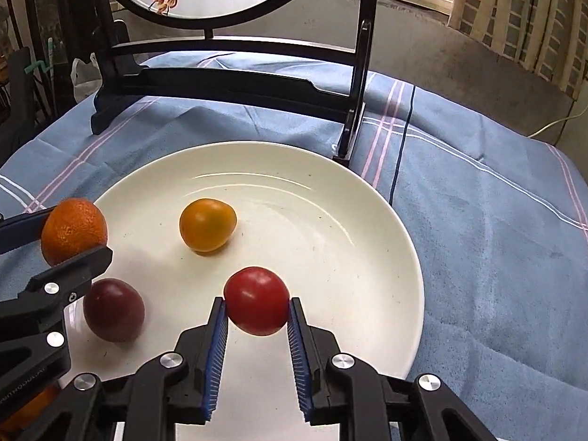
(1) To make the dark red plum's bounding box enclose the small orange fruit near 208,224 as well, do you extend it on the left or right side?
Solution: Right
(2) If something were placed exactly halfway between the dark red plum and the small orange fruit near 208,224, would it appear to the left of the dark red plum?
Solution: No
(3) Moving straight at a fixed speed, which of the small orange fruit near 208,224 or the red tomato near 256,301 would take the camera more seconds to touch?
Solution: The small orange fruit
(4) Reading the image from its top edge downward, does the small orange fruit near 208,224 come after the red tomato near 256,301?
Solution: No
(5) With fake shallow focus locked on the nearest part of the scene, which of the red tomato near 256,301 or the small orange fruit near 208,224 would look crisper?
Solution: The red tomato
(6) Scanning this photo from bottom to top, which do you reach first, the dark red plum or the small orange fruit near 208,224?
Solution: The dark red plum
